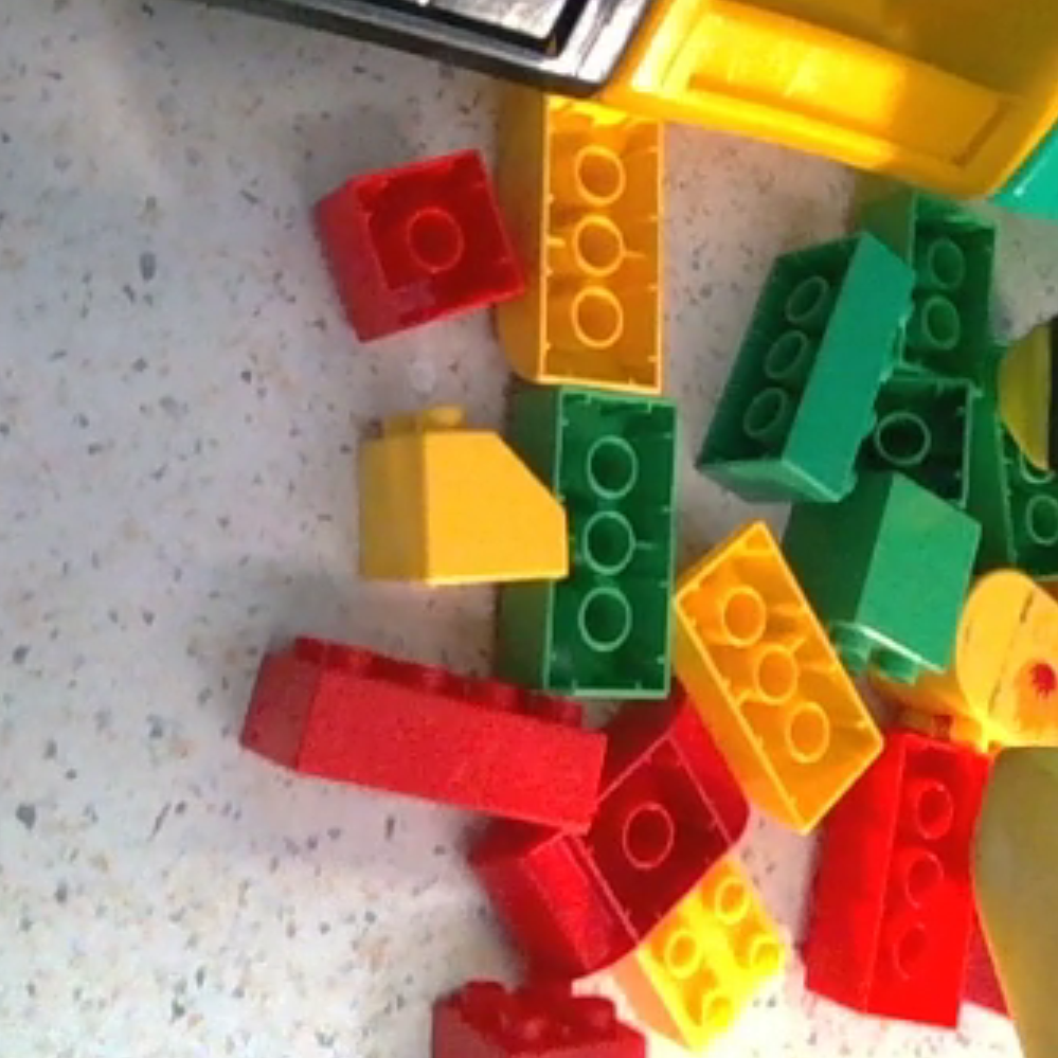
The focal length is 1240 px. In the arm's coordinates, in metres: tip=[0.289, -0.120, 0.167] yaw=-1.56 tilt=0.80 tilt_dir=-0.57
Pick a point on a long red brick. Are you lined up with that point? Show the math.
Long red brick: pixel (427, 732)
Where the gripper would land, going straight down: (54, 666)
Error right in the image ≈ 0.061 m
Error up in the image ≈ -0.012 m
Image right, in the arm's axes = (cos(yaw), sin(yaw)) = (cos(-1.56), sin(-1.56)) = (0.011, -1.000)
Image up, in the arm's axes = (-sin(yaw), cos(yaw)) = (1.000, 0.011)
Move = error right · image right + error up · image up = 0.061 · (0.011, -1.000) + (-0.012) · (1.000, 0.011) = (-0.011, -0.061) m
New position = tip + move = (0.289, -0.120) + (-0.011, -0.061) = (0.278, -0.181) m
Length of the move = √((-0.011)² + (-0.061)²) = 0.062 m
Lined up (within 0.02 m)? 0.062 ≥ 0.02, so no
